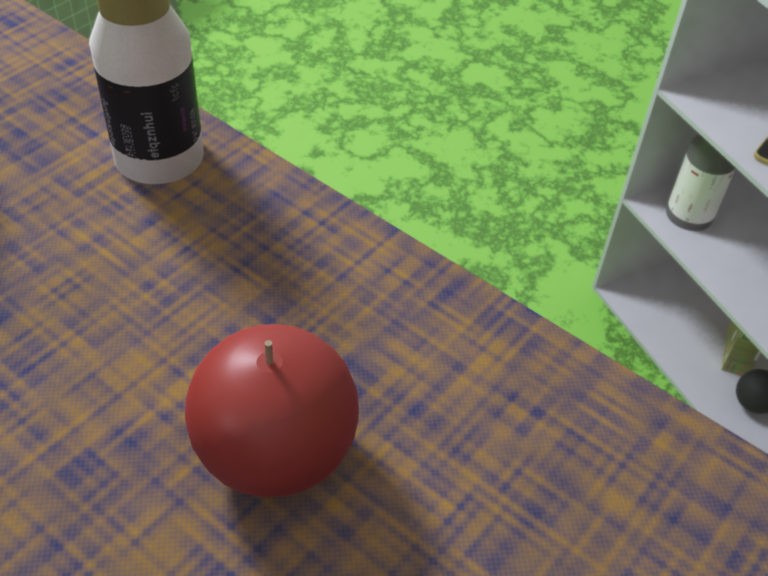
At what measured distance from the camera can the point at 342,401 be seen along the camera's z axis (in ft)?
1.072

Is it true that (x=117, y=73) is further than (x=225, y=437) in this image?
Yes

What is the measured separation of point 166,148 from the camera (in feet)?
1.460

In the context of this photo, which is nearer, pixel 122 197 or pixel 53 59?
pixel 122 197

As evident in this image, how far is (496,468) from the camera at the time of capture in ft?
1.195

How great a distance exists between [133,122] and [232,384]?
0.168 metres

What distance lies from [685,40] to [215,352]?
40.88 inches

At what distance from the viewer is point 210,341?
1.305 ft

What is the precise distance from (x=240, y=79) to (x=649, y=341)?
0.940m

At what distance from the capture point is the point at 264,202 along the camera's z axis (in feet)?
1.491

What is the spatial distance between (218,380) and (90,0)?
1668 mm

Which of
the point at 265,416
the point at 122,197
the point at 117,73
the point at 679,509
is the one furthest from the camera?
the point at 122,197

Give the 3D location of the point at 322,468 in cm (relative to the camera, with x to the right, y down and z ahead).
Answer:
(-2.1, 6.1, 32.7)

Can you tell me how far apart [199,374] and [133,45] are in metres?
0.159

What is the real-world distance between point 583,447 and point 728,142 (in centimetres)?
92.6

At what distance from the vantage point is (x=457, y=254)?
1596 millimetres

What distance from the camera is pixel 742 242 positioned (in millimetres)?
1357

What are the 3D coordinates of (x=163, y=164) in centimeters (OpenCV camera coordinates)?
(-10.4, -5.8, 45.1)

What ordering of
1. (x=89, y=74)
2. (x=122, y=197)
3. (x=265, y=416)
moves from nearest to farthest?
(x=265, y=416) < (x=122, y=197) < (x=89, y=74)

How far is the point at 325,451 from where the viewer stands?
1.059 ft

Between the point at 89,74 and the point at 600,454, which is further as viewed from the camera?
the point at 89,74

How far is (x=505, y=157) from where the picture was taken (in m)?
1.766

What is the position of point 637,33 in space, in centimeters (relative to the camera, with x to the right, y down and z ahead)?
(54.5, -54.7, 205.9)
